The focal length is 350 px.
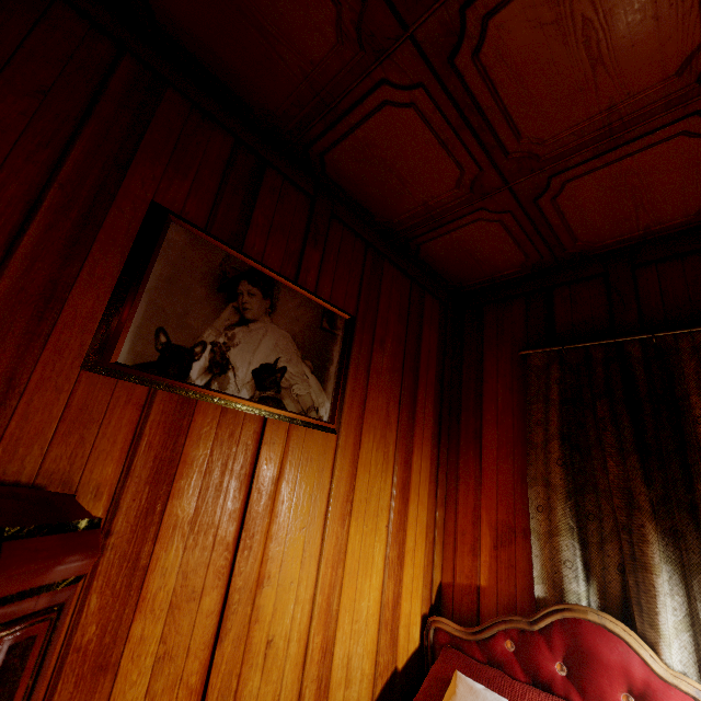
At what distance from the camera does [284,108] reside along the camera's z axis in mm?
1534

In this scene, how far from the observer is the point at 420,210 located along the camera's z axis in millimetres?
1982

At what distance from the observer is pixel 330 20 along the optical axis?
1212 mm

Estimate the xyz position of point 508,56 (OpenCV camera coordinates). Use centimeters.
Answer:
(56, -104, 124)

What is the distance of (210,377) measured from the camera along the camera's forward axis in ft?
4.31

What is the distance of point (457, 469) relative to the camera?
2.31 meters

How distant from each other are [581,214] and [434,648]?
2443 millimetres

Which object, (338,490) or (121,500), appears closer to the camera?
(121,500)

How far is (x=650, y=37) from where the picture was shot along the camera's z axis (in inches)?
44.6

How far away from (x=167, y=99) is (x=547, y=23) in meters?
1.37

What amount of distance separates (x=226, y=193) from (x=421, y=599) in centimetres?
233

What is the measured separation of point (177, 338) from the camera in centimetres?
125

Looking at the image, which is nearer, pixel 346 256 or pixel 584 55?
pixel 584 55

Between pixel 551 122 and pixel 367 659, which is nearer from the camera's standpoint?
pixel 551 122

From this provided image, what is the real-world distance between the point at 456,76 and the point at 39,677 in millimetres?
1976

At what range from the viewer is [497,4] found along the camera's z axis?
111cm

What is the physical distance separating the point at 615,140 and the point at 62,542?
85.8 inches

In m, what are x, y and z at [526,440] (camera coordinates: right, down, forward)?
(1.04, 0.54, 2.08)

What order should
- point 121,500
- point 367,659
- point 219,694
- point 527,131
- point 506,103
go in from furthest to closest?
point 367,659 > point 527,131 > point 506,103 > point 219,694 > point 121,500

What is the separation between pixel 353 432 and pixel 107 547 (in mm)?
1075

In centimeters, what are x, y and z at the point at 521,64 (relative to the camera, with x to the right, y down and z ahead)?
(61, -102, 125)

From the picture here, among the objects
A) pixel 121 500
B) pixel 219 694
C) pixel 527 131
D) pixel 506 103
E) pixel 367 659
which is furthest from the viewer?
pixel 367 659

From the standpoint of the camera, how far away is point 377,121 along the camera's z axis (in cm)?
153
